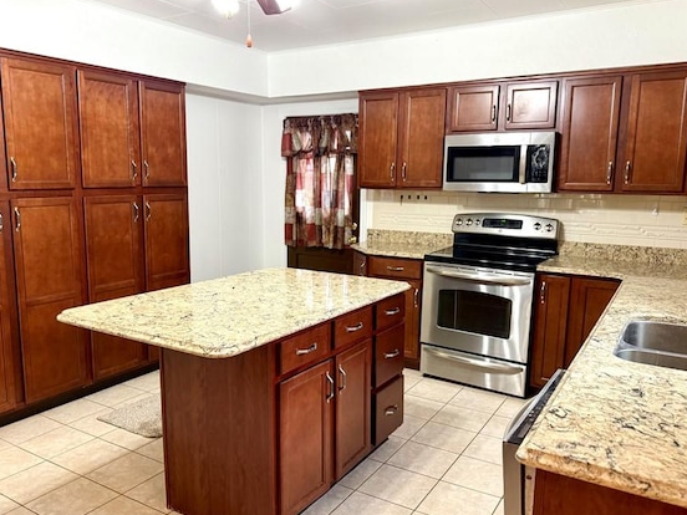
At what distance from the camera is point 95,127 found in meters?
3.45

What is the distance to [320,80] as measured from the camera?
4604 mm

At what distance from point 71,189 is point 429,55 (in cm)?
271

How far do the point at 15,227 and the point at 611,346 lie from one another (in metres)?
3.09

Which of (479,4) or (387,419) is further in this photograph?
(479,4)

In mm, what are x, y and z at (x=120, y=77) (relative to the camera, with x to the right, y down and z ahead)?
(-1493, -1200, 3582)

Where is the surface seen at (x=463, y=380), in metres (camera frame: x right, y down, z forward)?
(0.86, 0.88, 3.90)

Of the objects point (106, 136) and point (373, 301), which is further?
point (106, 136)

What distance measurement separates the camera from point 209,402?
2.17m

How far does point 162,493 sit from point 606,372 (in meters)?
2.03

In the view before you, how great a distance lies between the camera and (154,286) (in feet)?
13.0

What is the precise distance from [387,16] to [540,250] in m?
1.97

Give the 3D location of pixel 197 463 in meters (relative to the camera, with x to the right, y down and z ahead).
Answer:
(-0.62, 0.87, 2.25)

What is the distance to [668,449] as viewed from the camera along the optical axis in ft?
3.44

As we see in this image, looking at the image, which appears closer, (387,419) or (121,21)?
(387,419)

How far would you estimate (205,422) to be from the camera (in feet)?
7.18

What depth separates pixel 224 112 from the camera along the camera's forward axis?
196 inches

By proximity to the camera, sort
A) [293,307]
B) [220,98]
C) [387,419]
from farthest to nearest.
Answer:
1. [220,98]
2. [387,419]
3. [293,307]

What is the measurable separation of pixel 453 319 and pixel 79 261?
8.45 ft

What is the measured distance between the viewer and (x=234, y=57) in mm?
4500

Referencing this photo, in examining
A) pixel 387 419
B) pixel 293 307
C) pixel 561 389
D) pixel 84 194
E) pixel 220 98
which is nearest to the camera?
pixel 561 389

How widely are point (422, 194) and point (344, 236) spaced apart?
2.84 feet

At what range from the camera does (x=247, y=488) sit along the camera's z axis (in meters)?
2.12
